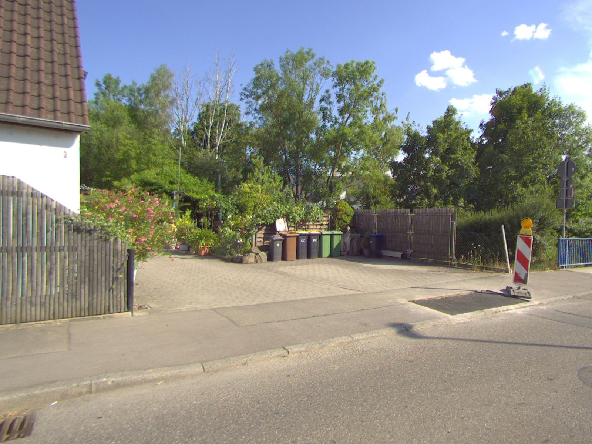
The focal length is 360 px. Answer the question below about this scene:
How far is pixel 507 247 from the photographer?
13.0m

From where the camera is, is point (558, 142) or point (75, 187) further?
point (558, 142)

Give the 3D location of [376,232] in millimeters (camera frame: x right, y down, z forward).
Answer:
(3470, 425, 15550)

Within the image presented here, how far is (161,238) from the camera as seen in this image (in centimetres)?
807

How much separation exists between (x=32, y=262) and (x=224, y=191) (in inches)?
1057

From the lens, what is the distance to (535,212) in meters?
12.6

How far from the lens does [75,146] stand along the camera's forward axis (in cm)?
661

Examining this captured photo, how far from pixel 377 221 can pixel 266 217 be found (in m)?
4.85

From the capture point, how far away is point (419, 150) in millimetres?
21424

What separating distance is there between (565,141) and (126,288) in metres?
27.6

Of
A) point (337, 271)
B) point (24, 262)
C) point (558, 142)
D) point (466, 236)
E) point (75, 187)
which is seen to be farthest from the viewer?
point (558, 142)

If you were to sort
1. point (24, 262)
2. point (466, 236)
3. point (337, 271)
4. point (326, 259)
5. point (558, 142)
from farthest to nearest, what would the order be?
point (558, 142)
point (466, 236)
point (326, 259)
point (337, 271)
point (24, 262)

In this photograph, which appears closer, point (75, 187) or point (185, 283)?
point (75, 187)

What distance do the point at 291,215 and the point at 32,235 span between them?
34.3ft

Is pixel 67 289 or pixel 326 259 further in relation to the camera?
pixel 326 259

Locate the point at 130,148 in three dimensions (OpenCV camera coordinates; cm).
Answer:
(-1659, -715, 3760)

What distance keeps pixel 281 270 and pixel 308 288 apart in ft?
9.72

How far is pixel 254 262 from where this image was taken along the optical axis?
13.1 meters

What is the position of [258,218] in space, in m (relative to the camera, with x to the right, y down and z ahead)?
(-1.42, -0.13, 14.08)

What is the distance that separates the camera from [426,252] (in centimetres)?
1326

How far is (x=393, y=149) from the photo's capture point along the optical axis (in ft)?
115

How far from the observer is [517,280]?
313 inches

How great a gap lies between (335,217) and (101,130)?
3617cm
